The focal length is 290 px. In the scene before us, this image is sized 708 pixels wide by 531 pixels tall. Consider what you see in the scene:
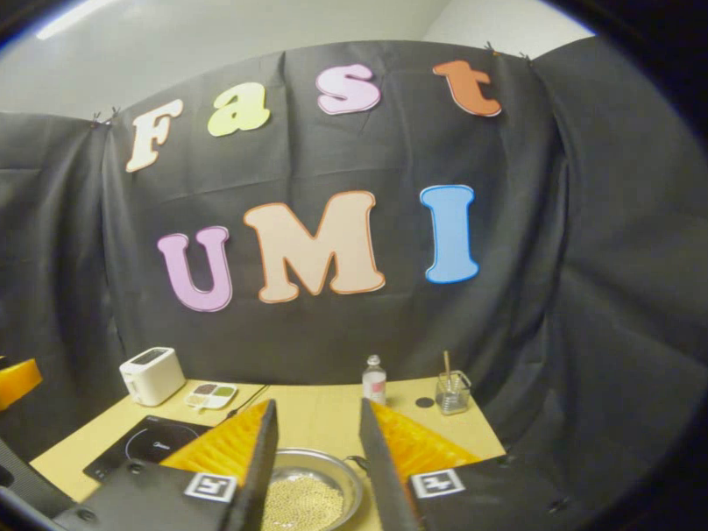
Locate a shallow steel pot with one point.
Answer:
[310, 502]

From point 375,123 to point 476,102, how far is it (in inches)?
14.70

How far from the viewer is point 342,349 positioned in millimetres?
822

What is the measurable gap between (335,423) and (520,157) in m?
1.058

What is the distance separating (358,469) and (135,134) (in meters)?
1.414

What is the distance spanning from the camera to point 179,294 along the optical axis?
0.764 meters

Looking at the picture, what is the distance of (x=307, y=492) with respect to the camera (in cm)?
36.3

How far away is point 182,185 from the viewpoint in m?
0.741

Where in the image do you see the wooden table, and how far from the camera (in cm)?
(315, 410), 69.2 cm

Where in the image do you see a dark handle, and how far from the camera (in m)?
[358, 461], 0.461 m

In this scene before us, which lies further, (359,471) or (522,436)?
(522,436)

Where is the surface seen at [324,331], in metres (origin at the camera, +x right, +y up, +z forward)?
(-0.085, -0.224, 0.814)

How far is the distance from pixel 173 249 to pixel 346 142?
2.125ft

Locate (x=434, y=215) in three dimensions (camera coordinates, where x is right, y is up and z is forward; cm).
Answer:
(23.3, 16.5, 77.6)

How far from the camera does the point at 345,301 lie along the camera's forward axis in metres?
0.806

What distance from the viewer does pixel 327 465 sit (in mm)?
408

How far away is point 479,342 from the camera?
81.0 cm

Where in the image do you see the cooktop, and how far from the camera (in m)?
(152, 445), 0.386 m

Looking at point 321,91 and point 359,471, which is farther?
point 321,91

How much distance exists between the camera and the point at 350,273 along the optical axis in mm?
800
